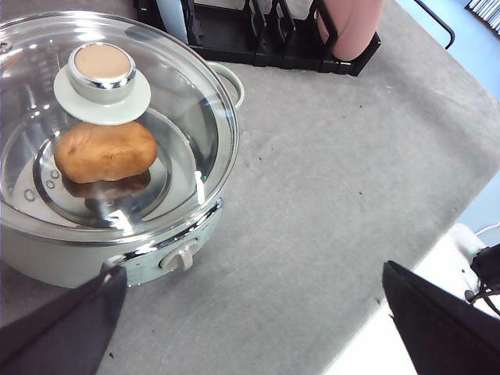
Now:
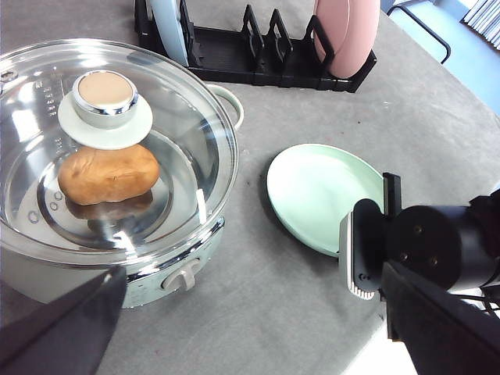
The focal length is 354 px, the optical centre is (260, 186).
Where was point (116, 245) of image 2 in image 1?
[113, 224]
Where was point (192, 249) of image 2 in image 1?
[190, 229]
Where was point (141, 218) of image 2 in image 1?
[138, 198]
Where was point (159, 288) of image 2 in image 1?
[157, 268]
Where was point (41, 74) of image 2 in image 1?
[36, 47]
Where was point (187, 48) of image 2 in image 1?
[186, 25]
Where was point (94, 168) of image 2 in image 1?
[91, 145]
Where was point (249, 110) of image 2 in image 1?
[250, 91]
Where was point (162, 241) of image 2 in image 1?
[160, 220]
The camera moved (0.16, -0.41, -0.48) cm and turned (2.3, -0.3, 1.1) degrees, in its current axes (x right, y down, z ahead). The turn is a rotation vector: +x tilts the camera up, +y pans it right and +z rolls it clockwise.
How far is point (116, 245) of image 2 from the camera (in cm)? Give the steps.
In image 1: (113, 224)
Lens distortion: small
Corrected for the turn = (113, 224) rotated by (-2.3, 0.3, -1.1) degrees = (115, 241)
Shift in y = 241 - 245 = -4 px, too small to triangulate
Depth ≈ 37.7 cm
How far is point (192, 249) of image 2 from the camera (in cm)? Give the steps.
In image 1: (190, 229)
Lens distortion: small
Corrected for the turn = (190, 229) rotated by (-2.3, 0.3, -1.1) degrees = (193, 245)
Shift in y = 245 - 249 = -4 px, too small to triangulate
Depth ≈ 30.9 cm
